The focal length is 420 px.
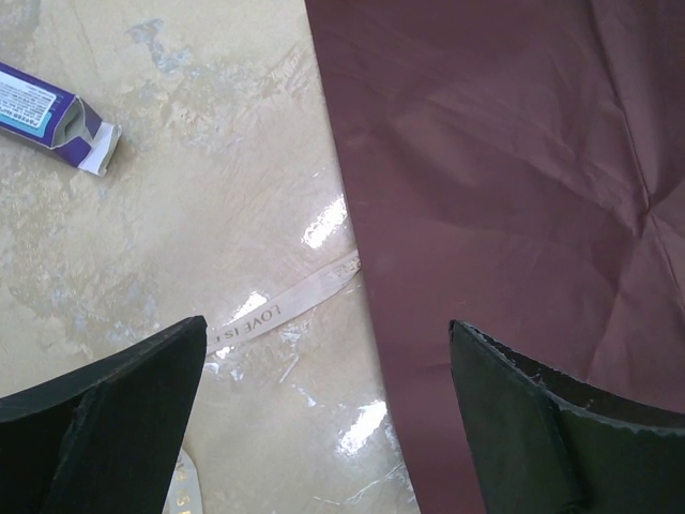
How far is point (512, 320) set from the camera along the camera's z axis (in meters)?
0.358

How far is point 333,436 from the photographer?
34.3 cm

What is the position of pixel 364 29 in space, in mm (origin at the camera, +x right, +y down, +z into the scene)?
(14, -213, 382)

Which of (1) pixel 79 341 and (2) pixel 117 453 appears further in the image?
(1) pixel 79 341

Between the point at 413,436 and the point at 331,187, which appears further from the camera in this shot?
the point at 331,187

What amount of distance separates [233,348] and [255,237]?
9.5cm

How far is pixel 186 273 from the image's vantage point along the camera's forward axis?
0.352 m

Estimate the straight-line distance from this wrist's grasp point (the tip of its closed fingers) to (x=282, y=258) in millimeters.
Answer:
216

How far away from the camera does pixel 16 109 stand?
31.8cm

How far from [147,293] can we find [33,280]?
9.5 cm

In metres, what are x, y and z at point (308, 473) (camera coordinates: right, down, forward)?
(-0.033, 0.174, 0.339)

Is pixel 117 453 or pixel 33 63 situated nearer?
pixel 117 453

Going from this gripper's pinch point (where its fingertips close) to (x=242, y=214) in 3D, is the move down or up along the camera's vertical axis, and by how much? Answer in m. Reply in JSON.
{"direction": "up", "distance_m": 0.064}

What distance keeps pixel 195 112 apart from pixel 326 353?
24.0 centimetres

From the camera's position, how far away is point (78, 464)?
3.01 inches

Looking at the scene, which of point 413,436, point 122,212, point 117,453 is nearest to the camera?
point 117,453

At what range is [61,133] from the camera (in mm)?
322

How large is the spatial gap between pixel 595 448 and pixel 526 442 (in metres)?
0.025

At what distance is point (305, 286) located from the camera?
35.4cm

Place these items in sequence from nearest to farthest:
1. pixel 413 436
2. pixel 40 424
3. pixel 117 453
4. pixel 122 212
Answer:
pixel 40 424, pixel 117 453, pixel 413 436, pixel 122 212

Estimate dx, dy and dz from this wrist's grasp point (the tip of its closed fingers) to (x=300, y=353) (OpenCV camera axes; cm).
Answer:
(-3.3, 5.4, 20.1)

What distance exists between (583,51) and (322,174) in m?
0.275

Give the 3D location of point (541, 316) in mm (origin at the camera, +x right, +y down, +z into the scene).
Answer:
(166, 48, 360)

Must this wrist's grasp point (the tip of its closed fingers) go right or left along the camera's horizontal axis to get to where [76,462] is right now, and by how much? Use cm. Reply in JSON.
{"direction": "left", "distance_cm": 4.2}

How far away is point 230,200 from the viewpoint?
36.1 cm

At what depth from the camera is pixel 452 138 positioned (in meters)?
0.375

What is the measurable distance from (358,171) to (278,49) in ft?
0.446
